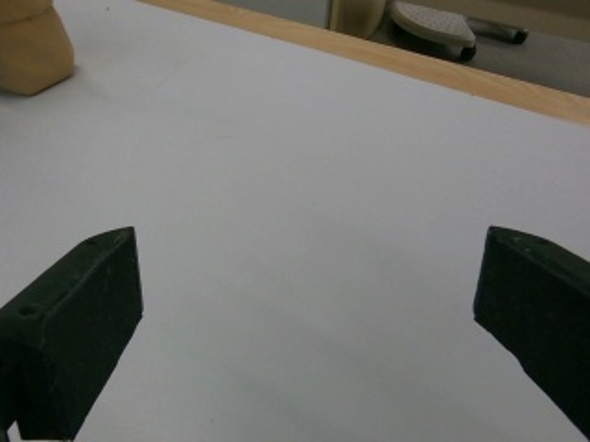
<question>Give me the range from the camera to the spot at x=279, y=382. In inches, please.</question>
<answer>roughly 7.0 in</answer>
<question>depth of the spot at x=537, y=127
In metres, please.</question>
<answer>roughly 0.323 m</answer>
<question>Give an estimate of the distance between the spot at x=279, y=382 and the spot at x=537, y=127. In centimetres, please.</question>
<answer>roughly 28.4 cm</answer>
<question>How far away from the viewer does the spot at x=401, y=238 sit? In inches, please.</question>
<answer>roughly 9.4 in</answer>
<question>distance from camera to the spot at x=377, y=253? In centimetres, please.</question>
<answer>roughly 23.0 cm</answer>
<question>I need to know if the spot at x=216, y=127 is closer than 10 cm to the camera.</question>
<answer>no</answer>
